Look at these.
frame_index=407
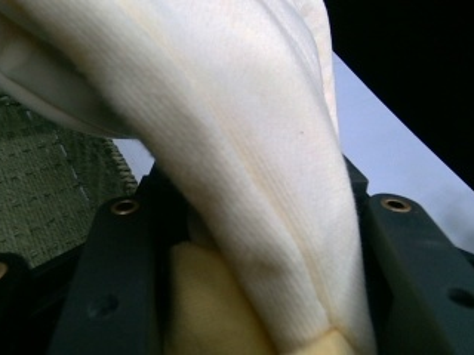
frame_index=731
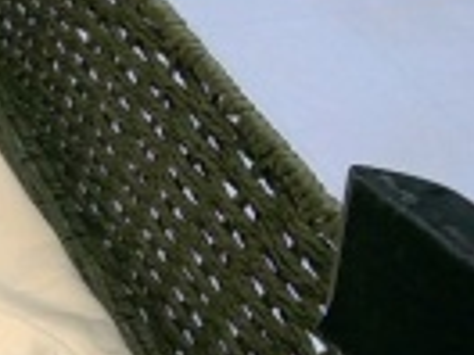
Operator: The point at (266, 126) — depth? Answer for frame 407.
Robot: 6.5 cm.
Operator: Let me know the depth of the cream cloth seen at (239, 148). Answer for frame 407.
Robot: 6.2 cm.
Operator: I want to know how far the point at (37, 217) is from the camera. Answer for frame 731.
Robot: 29.1 cm.
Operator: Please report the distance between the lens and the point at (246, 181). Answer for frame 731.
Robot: 23.8 cm.
